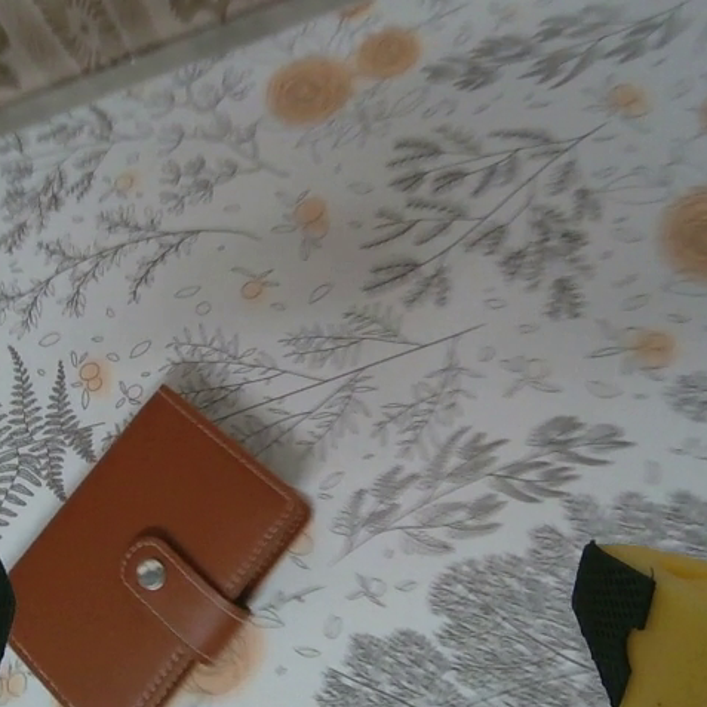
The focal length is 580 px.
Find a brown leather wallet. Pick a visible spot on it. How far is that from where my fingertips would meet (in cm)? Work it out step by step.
Where the fingertips would meet: pixel (294, 575), depth ≈ 9.3 cm
Brown leather wallet: pixel (132, 584), depth ≈ 19.5 cm
Ahead = object depth - fingertip depth = 19.5 - 9.3 = 10.2 cm
Right of the fingertips ≈ -5.4 cm
Down from the fingertips ≈ 4.2 cm
Straight-line distance = √(ahead² + right² + down²) = √(10.2² + (-5.4)² + 4.2²) = 12.3 cm
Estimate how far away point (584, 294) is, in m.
0.219
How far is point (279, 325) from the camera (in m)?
0.239
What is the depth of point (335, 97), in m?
0.268
